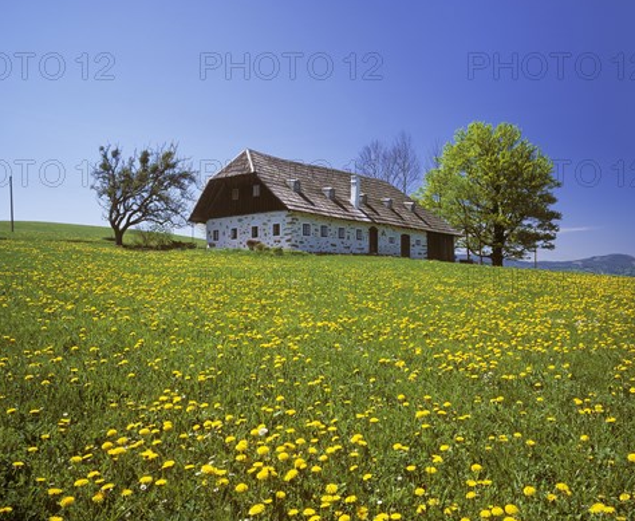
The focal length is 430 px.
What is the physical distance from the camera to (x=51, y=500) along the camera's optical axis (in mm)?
2993

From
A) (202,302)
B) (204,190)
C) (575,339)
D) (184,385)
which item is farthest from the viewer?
(204,190)

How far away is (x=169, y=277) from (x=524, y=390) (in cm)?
1267

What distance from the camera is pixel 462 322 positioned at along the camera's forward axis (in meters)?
9.23

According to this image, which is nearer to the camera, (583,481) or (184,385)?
(583,481)

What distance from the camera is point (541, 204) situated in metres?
39.4

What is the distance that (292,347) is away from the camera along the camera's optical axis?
666 centimetres

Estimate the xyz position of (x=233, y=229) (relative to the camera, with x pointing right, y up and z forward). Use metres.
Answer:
(-6.91, 2.53, 35.86)

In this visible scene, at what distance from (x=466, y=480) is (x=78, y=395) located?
4.02 metres

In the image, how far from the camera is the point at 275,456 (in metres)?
3.58

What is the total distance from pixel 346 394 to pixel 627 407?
309 centimetres

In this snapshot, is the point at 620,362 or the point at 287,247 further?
the point at 287,247

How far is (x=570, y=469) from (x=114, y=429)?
3905mm

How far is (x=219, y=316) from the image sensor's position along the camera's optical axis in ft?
29.3

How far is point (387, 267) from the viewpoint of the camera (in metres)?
22.6

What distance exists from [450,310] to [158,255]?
64.4 ft

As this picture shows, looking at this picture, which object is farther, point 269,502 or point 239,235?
point 239,235

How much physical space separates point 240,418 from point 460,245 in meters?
43.2

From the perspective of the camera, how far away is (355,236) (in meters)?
36.1

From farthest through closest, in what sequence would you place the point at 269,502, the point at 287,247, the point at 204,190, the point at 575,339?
1. the point at 204,190
2. the point at 287,247
3. the point at 575,339
4. the point at 269,502

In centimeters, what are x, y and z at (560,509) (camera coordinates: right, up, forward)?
(172, -176, 292)

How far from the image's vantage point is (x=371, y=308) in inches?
417

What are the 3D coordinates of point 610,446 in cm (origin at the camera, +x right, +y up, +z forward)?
(263, -167, 371)
